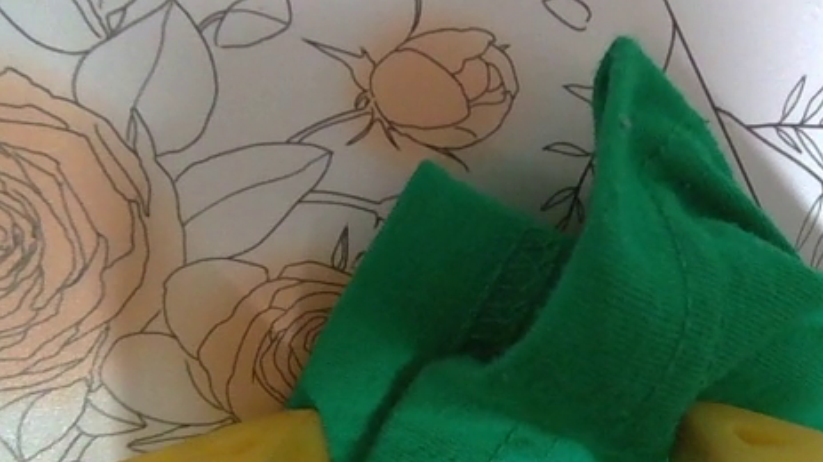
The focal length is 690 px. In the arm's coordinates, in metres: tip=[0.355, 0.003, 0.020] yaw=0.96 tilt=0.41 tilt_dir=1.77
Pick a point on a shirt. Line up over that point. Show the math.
Shirt: at (655, 288)
Going straight down, the gripper lands at: (495, 435)
Gap right in the picture ≈ 0.017 m
Gap up in the picture ≈ 0.023 m
Picture right, in the arm's axes = (cos(yaw), sin(yaw)) = (cos(0.96), sin(0.96)) = (0.574, 0.819)
Picture up, in the arm's axes = (-sin(yaw), cos(yaw)) = (-0.819, 0.574)
Move = gap right * picture right + gap up * picture up = 0.017 * (0.574, 0.819) + 0.023 * (-0.819, 0.574) = (-0.009, 0.027) m
Target = tip + move = (0.355, 0.003) + (-0.009, 0.027) = (0.346, 0.030) m
Length of the move = sqrt((-0.009)^2 + 0.027^2) = 0.028 m
Lined up before moving (within 0.02 m)? 0.028 >= 0.02, so no
